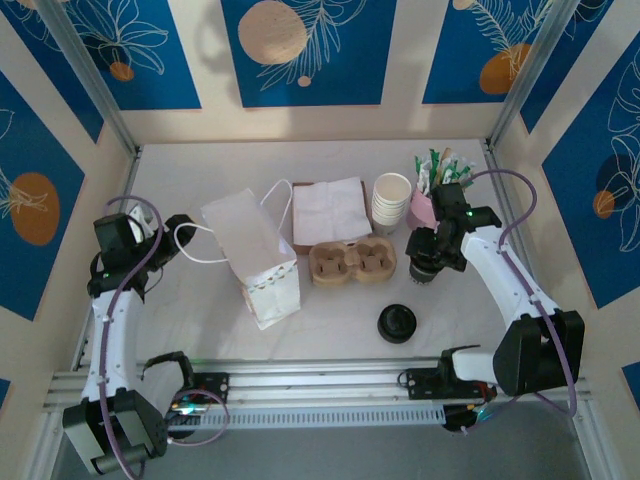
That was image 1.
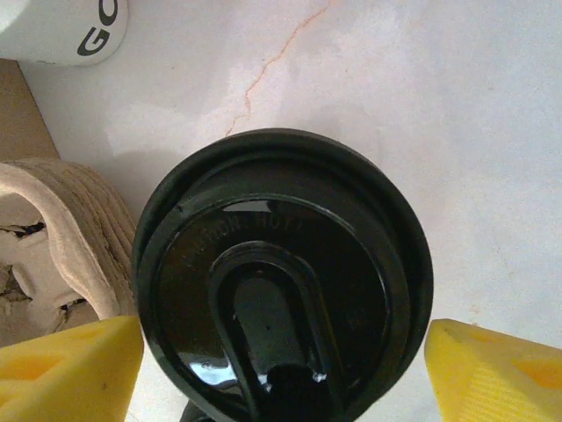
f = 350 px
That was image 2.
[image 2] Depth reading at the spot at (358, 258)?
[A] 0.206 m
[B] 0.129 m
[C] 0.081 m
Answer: C
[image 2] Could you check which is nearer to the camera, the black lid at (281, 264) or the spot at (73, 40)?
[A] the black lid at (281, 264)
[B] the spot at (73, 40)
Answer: A
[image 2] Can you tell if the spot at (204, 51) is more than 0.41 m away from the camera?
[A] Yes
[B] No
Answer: B
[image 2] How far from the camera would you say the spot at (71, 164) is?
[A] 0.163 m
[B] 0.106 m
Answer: A
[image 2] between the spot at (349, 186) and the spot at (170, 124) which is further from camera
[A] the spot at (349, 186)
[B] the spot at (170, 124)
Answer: B
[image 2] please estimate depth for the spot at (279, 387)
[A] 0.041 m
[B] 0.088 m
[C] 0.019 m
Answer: B
